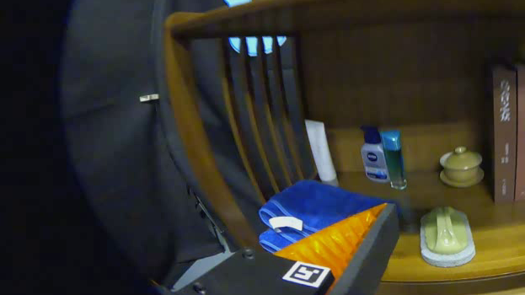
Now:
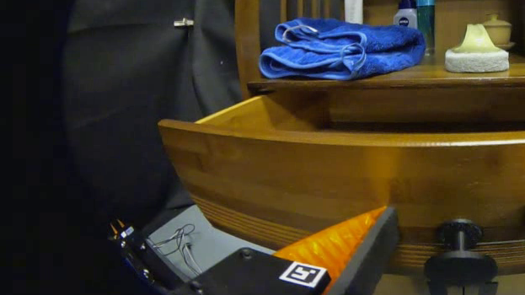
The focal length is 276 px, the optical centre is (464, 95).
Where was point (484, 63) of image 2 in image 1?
[454, 262]
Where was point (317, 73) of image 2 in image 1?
hidden
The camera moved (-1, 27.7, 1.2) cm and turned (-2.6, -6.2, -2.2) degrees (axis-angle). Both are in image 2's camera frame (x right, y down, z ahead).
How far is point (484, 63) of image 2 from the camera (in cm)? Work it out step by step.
In image 1: (454, 262)
Lens distortion: too large to triangulate
Depth ~ 30.0 cm
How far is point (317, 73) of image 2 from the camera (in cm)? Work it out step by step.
In image 1: hidden, so can't triangulate
Depth ~ 26.6 cm
